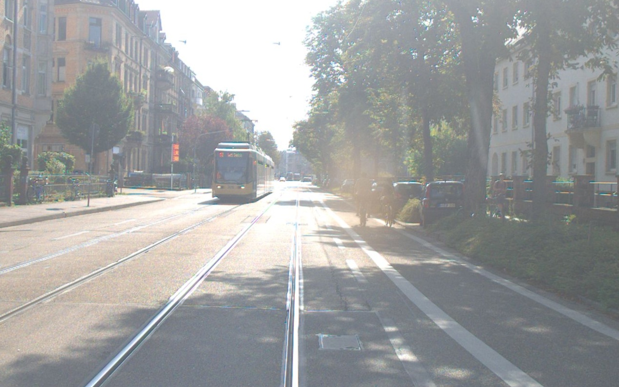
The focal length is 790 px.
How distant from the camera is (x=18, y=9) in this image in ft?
152

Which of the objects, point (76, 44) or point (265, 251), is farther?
point (76, 44)

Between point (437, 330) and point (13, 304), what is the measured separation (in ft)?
15.9

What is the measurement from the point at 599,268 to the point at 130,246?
985 centimetres

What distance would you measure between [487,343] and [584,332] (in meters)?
1.57

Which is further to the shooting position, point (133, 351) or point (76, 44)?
point (76, 44)

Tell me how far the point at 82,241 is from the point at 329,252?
227 inches

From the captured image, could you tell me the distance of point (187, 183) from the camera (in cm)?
7806

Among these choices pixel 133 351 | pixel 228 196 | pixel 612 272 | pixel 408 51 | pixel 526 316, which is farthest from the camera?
pixel 228 196

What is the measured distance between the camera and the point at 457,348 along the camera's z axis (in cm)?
755

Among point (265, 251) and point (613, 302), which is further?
point (265, 251)

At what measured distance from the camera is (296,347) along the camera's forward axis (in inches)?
293

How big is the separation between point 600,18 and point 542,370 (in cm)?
1584

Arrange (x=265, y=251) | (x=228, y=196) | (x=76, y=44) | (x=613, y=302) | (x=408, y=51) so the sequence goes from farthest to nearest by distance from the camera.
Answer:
(x=76, y=44)
(x=228, y=196)
(x=408, y=51)
(x=265, y=251)
(x=613, y=302)

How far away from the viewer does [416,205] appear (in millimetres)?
31001

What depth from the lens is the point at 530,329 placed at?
8.54m

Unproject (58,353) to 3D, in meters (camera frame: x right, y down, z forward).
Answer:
(-2.16, 1.31, 6.73)

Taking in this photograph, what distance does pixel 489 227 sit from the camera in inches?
686

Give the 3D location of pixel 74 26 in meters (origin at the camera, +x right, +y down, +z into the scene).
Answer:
(-20.61, -14.01, 68.13)

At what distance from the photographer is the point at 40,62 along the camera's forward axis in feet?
164

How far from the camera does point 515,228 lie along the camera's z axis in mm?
16118

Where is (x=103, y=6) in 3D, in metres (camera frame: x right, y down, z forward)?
(-18.36, -15.90, 69.12)

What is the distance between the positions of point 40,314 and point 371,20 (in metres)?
22.7
